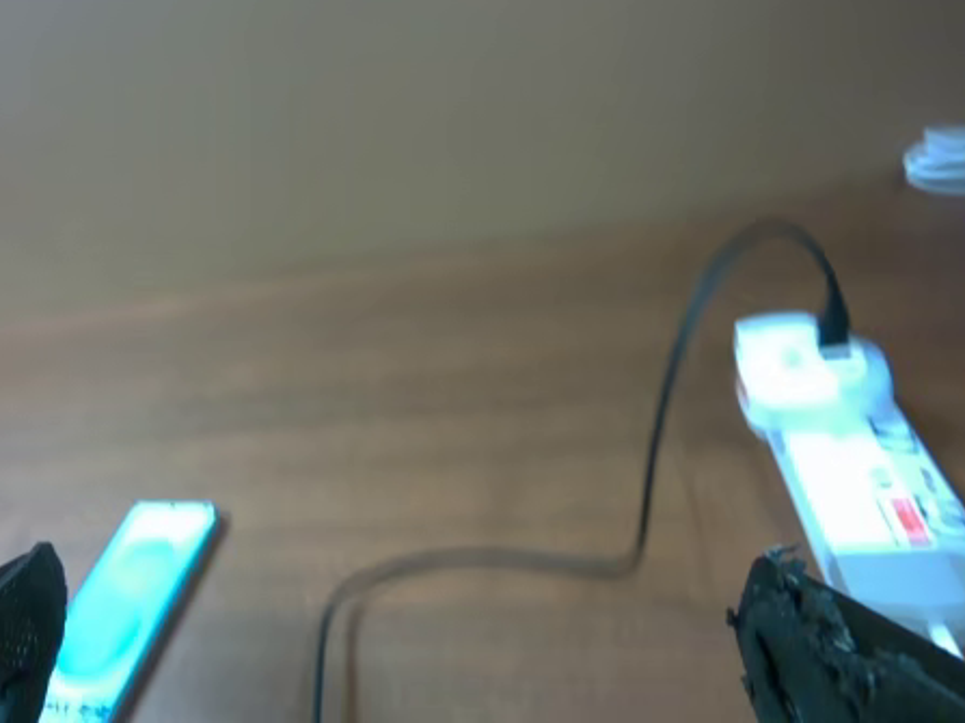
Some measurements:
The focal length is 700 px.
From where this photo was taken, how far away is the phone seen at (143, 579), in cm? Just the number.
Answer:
41.7
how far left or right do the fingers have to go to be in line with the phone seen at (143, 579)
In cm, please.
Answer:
left: 15.7
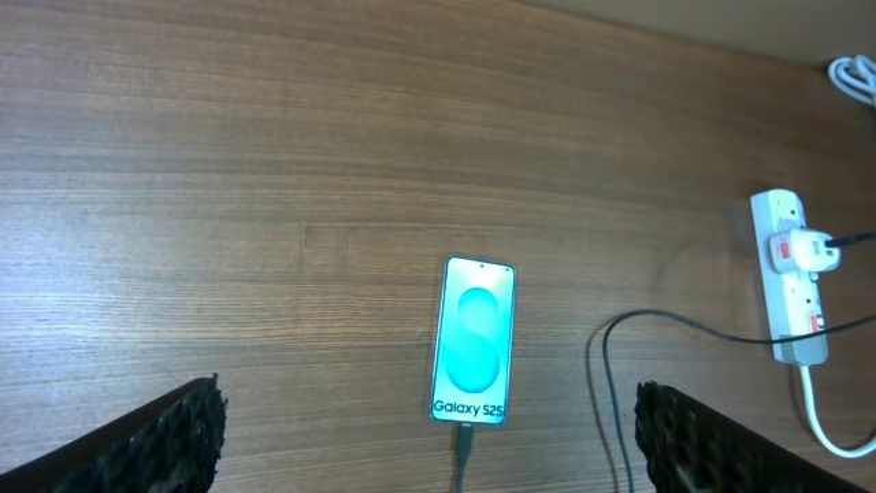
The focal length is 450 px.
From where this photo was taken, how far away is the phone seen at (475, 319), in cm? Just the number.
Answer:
40.8
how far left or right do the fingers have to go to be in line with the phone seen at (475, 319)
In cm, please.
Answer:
right: 3.4
